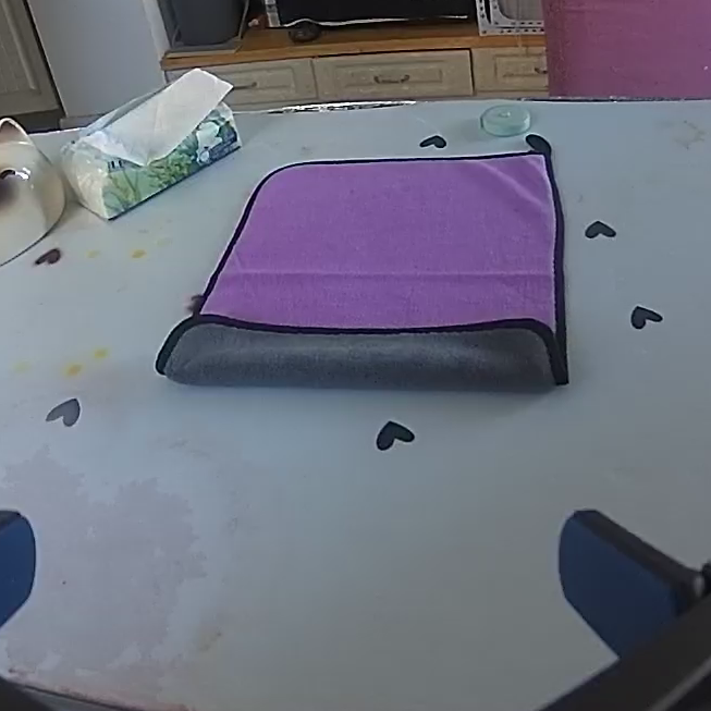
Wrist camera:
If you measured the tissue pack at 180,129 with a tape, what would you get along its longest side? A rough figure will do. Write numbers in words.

seven inches

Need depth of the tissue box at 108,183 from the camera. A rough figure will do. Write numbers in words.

thirty-one inches

